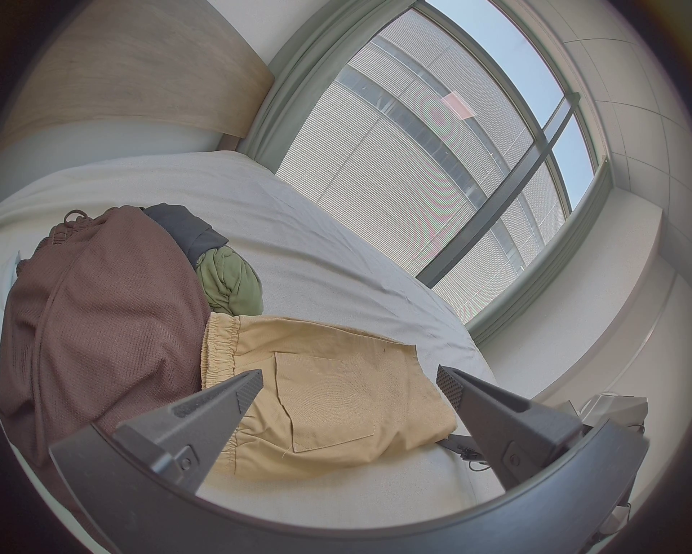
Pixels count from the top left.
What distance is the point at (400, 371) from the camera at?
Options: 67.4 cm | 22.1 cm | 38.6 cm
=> 38.6 cm
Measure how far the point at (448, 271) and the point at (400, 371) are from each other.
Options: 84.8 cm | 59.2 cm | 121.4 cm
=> 121.4 cm
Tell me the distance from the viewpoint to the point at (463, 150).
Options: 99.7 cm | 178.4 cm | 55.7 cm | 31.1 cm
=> 99.7 cm
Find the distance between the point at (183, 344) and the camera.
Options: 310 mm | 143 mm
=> 143 mm
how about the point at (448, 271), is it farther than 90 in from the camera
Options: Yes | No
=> No
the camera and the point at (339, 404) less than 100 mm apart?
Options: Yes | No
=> No
